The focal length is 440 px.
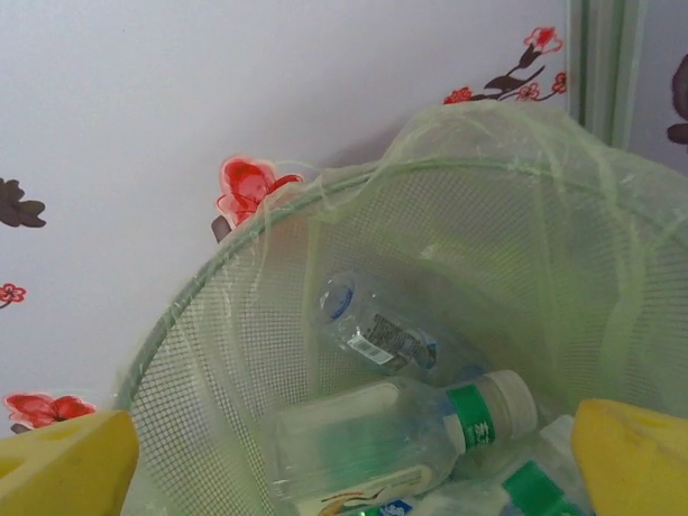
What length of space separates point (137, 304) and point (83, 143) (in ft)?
0.511

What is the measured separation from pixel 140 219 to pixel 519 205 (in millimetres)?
267

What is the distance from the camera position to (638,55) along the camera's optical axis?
30.6cm

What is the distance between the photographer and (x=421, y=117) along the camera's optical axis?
22.6 centimetres

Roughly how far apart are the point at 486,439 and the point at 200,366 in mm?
167

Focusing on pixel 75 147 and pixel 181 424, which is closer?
pixel 181 424

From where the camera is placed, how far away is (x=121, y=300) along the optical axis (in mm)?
378

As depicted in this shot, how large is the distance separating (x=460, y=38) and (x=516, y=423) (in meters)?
0.255

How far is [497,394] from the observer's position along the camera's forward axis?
25.6 centimetres

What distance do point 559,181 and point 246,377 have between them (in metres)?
0.200

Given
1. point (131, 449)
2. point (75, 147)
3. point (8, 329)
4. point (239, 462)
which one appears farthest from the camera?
point (8, 329)

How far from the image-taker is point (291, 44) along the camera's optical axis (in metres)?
0.276

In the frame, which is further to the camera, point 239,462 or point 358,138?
point 358,138

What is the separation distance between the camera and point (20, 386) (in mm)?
415

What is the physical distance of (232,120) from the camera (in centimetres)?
29.9

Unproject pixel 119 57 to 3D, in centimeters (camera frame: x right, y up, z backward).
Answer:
(-13.3, 11.9, -25.6)

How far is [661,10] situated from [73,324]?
501 millimetres

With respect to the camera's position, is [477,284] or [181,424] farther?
[477,284]

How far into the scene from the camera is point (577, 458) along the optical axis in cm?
9.3

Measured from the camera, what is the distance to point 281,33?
0.270m

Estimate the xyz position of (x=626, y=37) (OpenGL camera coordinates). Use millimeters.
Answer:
(198, 155, -302)

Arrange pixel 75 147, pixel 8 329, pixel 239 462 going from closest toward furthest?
1. pixel 239 462
2. pixel 75 147
3. pixel 8 329

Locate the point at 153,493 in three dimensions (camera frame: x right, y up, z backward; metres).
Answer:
(-0.084, -0.104, -0.191)
